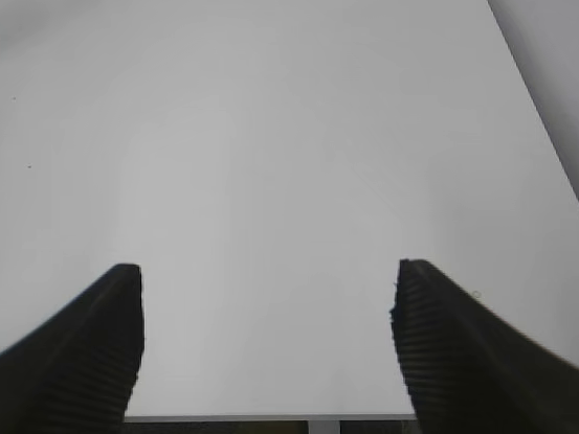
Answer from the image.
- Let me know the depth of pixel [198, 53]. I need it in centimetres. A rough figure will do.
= 50
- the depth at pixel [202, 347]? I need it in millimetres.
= 347
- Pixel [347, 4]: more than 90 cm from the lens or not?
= No.
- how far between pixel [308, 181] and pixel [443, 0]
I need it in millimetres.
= 328
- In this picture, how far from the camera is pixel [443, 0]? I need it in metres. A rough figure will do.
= 0.60
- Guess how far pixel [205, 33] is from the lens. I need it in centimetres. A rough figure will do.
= 52
